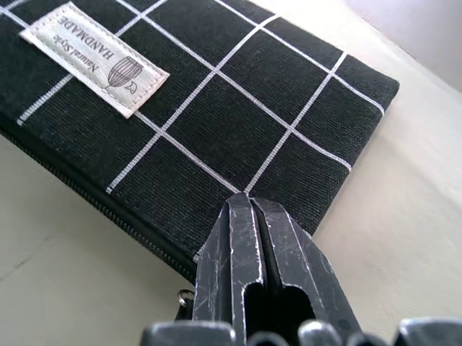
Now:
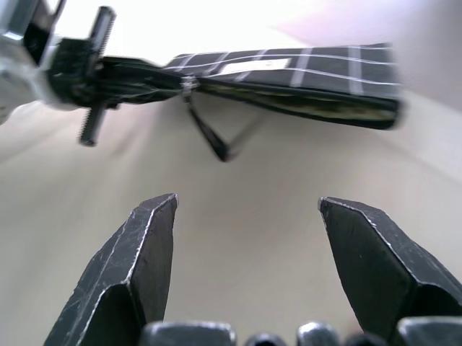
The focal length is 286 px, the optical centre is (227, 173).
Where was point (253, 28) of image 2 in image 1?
out of view
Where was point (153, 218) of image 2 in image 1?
on the gripper
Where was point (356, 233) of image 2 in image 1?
on the gripper
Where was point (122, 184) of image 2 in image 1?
out of view
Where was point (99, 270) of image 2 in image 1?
on the gripper
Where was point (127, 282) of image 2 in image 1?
on the gripper
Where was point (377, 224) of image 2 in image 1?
on the gripper
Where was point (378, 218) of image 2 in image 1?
on the gripper
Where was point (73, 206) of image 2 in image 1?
out of view
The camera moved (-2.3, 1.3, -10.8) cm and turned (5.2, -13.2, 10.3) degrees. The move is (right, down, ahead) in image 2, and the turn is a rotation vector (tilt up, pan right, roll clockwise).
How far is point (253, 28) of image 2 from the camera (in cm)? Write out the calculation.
Same point in image 1: out of view, so can't triangulate
Estimated depth: about 33.7 cm
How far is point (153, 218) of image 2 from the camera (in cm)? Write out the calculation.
Same point in image 1: it moves with the camera, so can't triangulate
Estimated depth: about 7.5 cm
